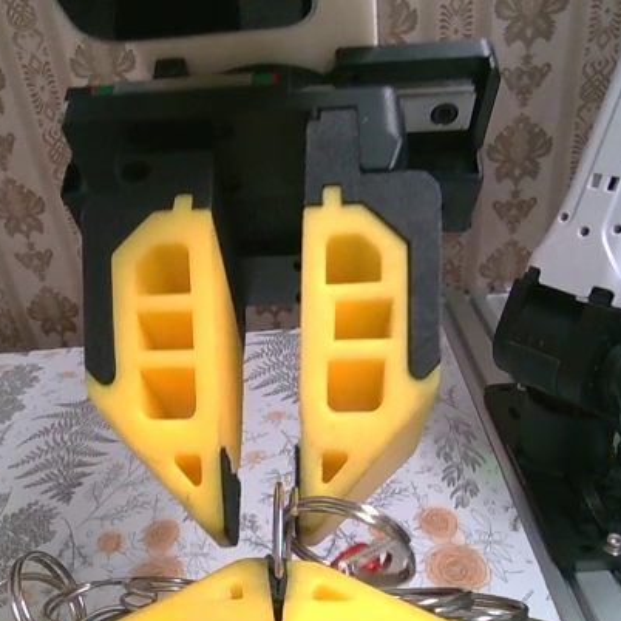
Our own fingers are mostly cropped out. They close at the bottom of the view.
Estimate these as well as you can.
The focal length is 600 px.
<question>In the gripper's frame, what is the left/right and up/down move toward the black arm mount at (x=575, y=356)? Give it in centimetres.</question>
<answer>Right: 18.4 cm, down: 7.8 cm</answer>
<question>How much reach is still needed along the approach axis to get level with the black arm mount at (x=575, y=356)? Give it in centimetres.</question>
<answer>~26.2 cm</answer>
